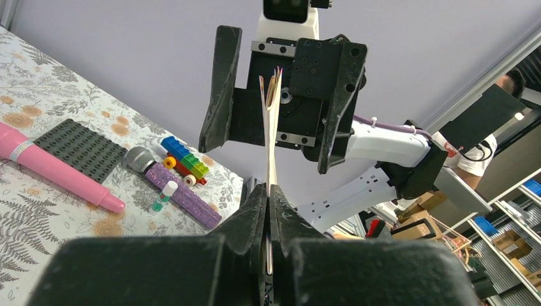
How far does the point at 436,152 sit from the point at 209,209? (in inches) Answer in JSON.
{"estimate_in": 17.8}
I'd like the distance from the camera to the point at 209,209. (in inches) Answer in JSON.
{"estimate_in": 23.3}
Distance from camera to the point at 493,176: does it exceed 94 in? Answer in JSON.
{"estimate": true}
